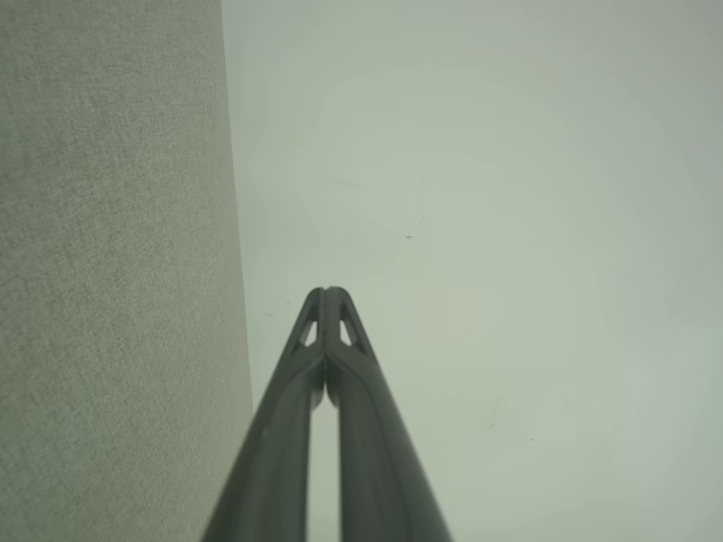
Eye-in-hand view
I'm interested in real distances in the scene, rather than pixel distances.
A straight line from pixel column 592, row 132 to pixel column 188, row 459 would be 24in long.
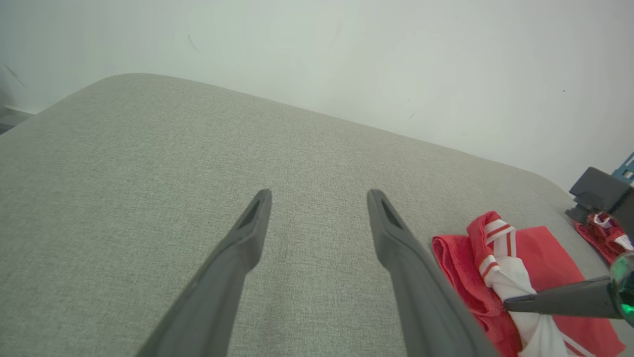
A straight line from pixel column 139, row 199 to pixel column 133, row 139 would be 4in long.
